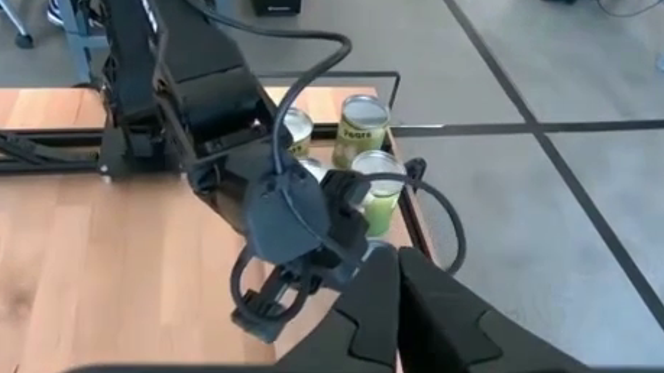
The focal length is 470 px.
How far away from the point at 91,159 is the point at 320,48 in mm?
2068

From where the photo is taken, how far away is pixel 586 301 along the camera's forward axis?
166.8cm

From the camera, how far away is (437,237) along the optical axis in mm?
1752

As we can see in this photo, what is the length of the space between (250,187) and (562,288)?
1.692 metres

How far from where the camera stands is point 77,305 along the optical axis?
0.556 metres

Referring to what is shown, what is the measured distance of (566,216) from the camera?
1.952 metres

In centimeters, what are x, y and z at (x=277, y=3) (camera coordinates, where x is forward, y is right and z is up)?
(269.0, -31.4, 104.7)

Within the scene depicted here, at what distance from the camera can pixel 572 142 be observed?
7.552ft

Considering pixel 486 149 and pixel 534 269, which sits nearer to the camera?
pixel 534 269

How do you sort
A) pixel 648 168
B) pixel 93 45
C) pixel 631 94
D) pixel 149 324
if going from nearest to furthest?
pixel 149 324 < pixel 93 45 < pixel 648 168 < pixel 631 94

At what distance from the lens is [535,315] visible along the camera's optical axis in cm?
159.7

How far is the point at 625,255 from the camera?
184.6cm

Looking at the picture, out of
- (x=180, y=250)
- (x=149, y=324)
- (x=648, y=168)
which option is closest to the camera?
(x=149, y=324)

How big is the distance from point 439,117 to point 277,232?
2.093 metres

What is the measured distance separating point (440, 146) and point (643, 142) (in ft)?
3.752

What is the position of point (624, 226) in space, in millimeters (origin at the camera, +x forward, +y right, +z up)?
(1952, 1249, -170)

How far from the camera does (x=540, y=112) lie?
245.1 cm

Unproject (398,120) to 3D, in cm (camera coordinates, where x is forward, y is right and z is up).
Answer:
(223.8, 31.9, 31.5)

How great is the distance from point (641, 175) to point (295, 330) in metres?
2.269

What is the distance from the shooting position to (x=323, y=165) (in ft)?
2.280

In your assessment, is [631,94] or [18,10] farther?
[631,94]

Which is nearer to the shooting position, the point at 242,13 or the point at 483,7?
the point at 242,13

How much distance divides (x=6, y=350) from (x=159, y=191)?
0.266 m
